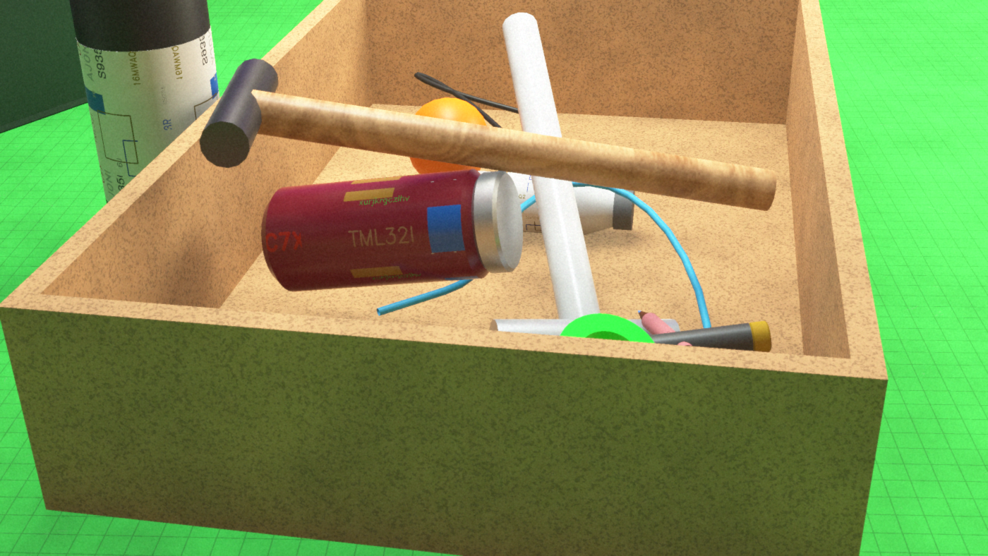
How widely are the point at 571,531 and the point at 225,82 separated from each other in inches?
29.76

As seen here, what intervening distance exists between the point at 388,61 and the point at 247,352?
596mm

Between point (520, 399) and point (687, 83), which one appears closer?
point (520, 399)

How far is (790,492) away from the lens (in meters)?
0.541

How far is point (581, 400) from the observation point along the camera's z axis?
53.8 centimetres

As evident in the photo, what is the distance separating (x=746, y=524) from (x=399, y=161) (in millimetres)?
538

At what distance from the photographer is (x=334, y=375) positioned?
1.822 ft

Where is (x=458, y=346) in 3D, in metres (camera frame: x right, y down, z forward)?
(-0.016, 0.030, 0.536)

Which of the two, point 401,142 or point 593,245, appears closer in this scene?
point 401,142

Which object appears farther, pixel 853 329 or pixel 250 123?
pixel 250 123

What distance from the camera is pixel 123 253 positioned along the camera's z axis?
662mm

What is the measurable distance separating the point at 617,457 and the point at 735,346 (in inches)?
5.32

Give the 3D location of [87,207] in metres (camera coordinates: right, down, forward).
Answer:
(-0.315, -0.055, 0.949)

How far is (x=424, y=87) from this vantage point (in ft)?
3.654

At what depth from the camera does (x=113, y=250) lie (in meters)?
0.651

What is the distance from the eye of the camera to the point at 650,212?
2.651ft

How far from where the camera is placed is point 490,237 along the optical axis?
0.698 m
